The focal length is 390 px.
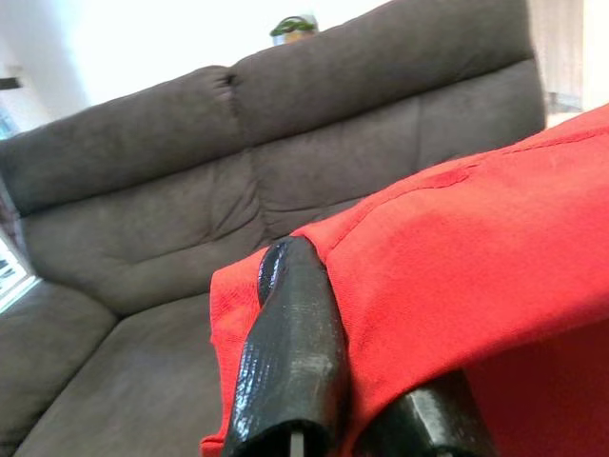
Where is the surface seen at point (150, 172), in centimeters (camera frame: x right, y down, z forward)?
(-38.4, -13.6, 94.5)

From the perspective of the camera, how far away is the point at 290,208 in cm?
93.3

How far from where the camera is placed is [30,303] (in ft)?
3.046

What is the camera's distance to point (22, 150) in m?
0.936

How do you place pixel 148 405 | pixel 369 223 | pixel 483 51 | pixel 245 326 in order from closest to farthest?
pixel 369 223 → pixel 245 326 → pixel 148 405 → pixel 483 51

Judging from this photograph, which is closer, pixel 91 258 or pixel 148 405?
pixel 148 405

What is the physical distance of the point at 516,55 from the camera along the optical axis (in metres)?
0.871

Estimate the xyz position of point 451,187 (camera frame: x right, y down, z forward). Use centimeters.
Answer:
(2.7, -0.8, 7.3)

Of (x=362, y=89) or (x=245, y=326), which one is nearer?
(x=245, y=326)

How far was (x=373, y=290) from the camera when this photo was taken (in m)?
0.060

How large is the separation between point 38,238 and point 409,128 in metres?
0.965

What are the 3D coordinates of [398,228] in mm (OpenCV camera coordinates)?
(16, 0, 66)

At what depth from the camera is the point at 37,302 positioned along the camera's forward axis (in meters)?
0.929

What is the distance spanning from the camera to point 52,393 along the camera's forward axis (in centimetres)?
76.3

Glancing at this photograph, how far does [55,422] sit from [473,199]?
85.4 centimetres

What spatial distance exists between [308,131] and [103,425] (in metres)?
0.708

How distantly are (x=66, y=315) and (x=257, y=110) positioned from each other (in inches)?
25.88

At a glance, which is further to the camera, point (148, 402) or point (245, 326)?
point (148, 402)

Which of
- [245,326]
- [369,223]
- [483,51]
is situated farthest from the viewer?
[483,51]

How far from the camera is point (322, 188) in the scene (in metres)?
0.912

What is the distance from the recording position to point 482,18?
0.839 m

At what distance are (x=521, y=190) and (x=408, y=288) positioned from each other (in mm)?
27

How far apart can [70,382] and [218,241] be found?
42.7 cm
